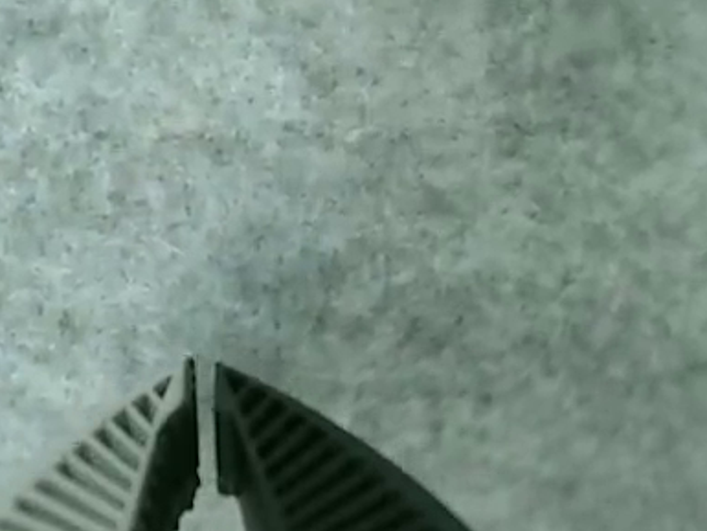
**Camera distance of the surface at x=460, y=11, in centimeters?**
The surface at x=460, y=11 appears at a camera distance of 14.4 cm.

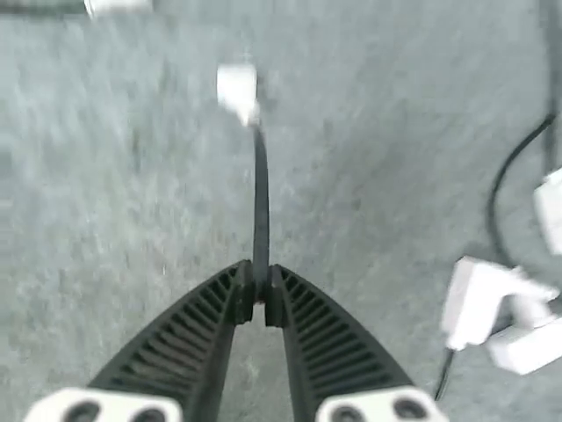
**Camera distance of the surface at x=233, y=289, in centimeters?**
The surface at x=233, y=289 appears at a camera distance of 11.3 cm.

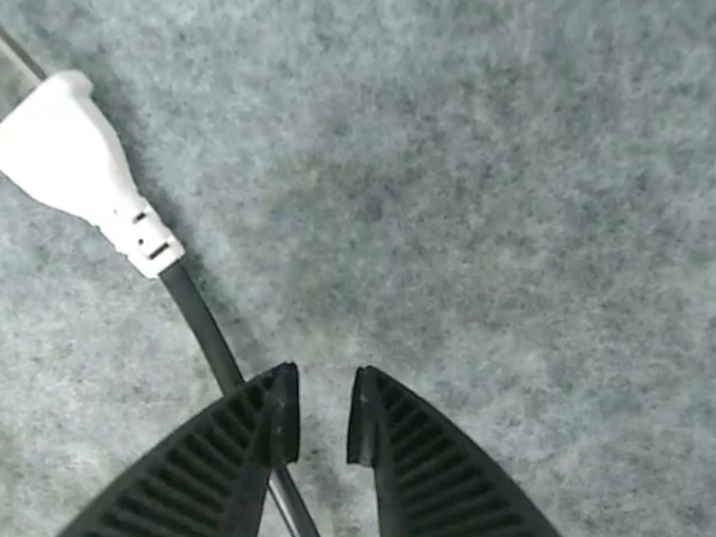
**Camera distance of the surface at x=231, y=148, in centimeters?**
The surface at x=231, y=148 appears at a camera distance of 12.9 cm.

